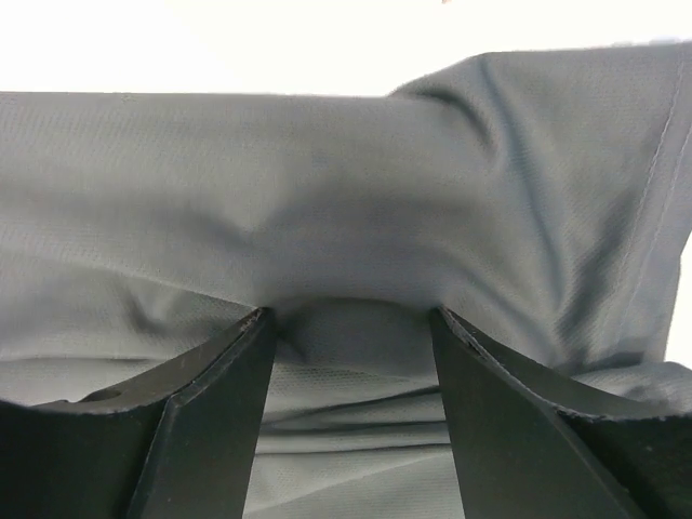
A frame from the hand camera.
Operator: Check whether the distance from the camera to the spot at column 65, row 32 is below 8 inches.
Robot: yes
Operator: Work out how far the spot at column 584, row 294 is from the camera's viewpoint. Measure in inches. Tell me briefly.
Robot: About 5.8 inches from the camera.
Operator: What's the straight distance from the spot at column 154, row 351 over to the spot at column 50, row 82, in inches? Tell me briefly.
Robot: Roughly 3.4 inches.
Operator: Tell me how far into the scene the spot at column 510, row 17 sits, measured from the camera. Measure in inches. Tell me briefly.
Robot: Close to 4.6 inches.
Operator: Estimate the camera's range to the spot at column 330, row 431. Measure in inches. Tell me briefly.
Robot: Close to 6.3 inches.
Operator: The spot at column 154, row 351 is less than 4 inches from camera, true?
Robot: no
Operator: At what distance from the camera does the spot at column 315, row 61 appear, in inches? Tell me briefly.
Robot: It's 4.7 inches away.
